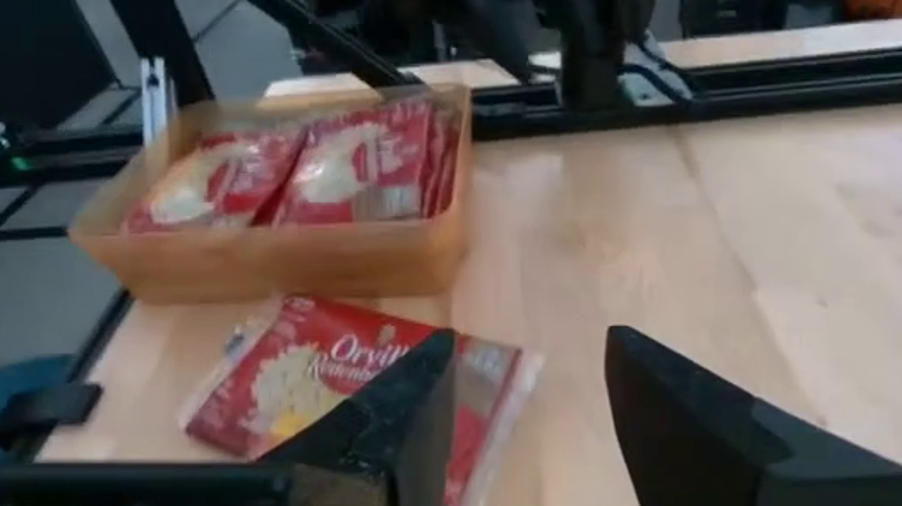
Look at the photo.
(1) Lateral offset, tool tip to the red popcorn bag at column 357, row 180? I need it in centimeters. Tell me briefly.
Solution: Roughly 9.0 cm to the left.
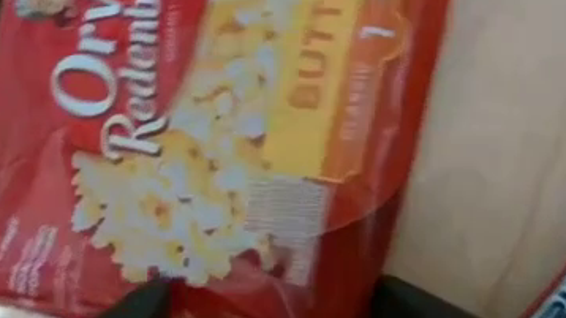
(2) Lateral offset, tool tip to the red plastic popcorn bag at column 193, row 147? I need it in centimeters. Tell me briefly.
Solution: Roughly 1.7 cm to the left.
